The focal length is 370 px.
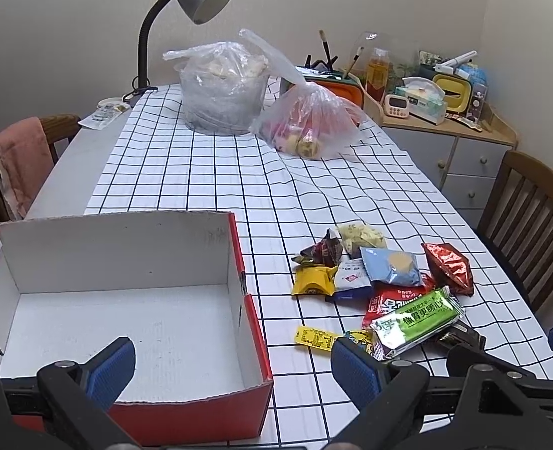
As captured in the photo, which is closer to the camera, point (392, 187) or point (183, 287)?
point (183, 287)

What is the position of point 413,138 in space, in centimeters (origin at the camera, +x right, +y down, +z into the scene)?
(40.6, -25.9, 103.7)

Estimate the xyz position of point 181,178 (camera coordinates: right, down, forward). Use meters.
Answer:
(-0.169, -0.085, 0.659)

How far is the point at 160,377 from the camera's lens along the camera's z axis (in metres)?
0.338

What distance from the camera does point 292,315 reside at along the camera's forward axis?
0.432 meters

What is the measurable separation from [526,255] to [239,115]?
3.319ft

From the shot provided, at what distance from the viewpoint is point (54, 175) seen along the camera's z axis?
63.4cm

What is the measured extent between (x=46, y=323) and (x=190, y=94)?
61.4 centimetres

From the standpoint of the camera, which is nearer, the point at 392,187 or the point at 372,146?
the point at 392,187

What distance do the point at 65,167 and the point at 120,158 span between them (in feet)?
0.384

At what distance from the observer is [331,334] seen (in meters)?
0.401

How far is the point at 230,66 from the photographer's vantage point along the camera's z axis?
2.614 ft

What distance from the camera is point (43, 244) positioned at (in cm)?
36.1

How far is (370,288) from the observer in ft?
1.430

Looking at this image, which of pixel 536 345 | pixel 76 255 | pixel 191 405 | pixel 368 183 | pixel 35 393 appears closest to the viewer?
pixel 35 393

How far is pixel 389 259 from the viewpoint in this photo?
1.503 ft

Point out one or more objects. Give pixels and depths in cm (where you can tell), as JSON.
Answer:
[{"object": "red foil bag", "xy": [451, 268], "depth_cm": 45.1}, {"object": "blue packet", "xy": [391, 265], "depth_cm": 45.0}, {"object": "cluttered cabinet", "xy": [448, 135], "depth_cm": 105.9}, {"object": "red cardboard box", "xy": [253, 361]}, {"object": "yellow sachet", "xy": [313, 336], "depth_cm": 39.6}, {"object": "green bar", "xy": [418, 323], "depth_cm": 38.9}]

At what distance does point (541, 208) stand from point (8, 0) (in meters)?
1.831
